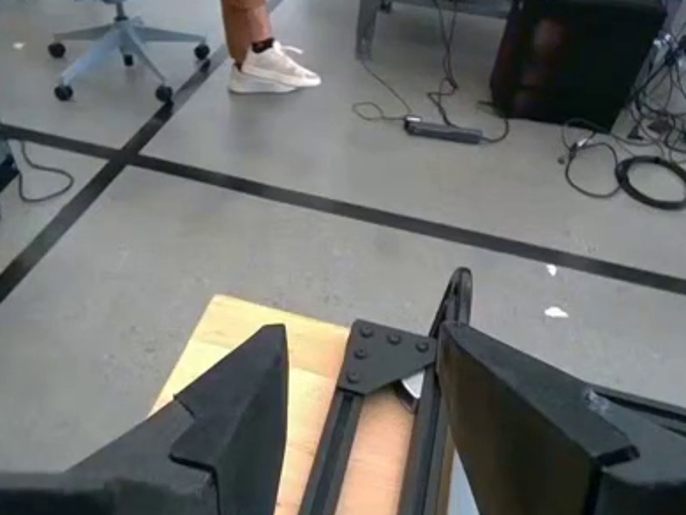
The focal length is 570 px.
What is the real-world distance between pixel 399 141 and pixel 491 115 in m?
0.442

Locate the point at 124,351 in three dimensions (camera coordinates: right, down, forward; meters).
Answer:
(-0.539, 0.232, 1.372)

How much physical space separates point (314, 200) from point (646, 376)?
1045 millimetres

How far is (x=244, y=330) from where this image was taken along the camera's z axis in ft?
1.382

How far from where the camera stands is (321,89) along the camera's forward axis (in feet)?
7.678

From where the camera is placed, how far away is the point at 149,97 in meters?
2.190

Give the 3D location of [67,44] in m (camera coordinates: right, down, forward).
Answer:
(-1.218, -0.939, 2.432)

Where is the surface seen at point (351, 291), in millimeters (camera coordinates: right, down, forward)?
(21, 94, 1580)

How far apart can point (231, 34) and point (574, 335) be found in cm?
154.5

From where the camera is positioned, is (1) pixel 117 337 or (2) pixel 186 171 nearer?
(1) pixel 117 337

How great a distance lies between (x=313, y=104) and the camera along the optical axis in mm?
2247

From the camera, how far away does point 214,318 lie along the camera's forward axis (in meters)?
0.430

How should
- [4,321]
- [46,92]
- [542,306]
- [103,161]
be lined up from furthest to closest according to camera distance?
[46,92] → [103,161] → [542,306] → [4,321]

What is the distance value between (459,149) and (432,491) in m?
1.901

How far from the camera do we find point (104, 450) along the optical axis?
0.061 metres

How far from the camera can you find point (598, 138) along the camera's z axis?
7.358 feet

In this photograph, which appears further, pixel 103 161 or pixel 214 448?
pixel 103 161

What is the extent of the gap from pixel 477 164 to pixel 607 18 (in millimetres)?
648

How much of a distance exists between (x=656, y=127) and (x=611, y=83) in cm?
35.4

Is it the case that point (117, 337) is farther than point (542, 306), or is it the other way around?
point (542, 306)

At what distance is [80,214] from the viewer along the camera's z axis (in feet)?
5.567

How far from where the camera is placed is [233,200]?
1809 millimetres

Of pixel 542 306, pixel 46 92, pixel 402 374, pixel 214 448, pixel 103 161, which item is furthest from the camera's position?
pixel 46 92
